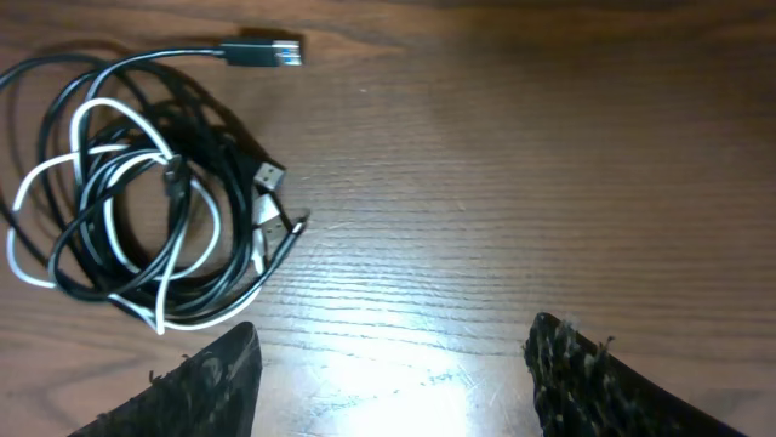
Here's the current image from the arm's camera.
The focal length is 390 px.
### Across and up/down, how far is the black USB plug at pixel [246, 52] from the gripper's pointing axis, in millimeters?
Left 74 millimeters and up 64 millimeters.

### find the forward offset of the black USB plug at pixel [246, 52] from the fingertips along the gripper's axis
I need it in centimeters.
About 15.2 centimeters.

